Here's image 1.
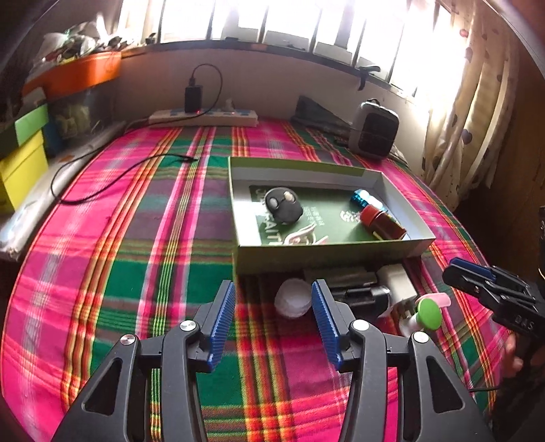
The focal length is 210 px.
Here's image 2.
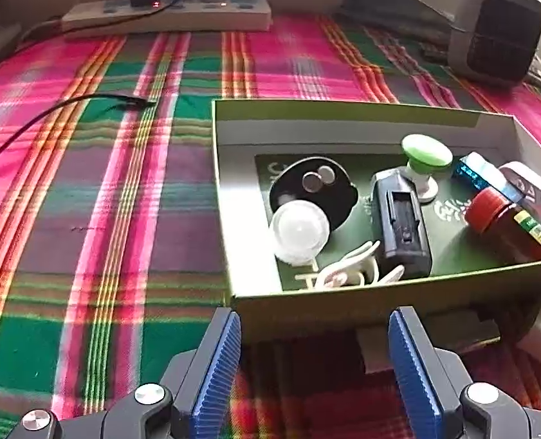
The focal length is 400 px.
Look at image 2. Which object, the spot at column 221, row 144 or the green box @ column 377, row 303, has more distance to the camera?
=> I think the spot at column 221, row 144.
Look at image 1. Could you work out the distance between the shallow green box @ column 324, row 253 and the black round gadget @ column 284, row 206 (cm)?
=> 7.0cm
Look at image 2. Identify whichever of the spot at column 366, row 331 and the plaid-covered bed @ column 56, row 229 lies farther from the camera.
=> The more distant is the plaid-covered bed @ column 56, row 229.
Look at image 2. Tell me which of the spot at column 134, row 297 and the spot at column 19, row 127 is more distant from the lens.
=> The spot at column 19, row 127 is deeper.
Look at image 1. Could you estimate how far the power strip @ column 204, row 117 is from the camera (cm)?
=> Approximately 40.3cm.
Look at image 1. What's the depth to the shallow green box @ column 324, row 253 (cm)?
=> It's about 16.6cm away.
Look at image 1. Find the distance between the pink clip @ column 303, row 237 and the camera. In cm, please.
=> Looks like 18.9cm.
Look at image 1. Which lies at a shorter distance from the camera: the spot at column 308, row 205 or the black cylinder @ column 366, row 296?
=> The black cylinder @ column 366, row 296 is nearer.
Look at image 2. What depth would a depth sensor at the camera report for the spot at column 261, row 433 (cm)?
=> It's roughly 13.8cm from the lens.
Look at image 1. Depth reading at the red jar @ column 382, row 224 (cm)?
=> Roughly 21.0cm from the viewpoint.
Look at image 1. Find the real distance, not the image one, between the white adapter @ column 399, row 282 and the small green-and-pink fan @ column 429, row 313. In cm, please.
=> Estimated: 4.4cm.
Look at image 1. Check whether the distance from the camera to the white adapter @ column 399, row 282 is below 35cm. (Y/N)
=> Y
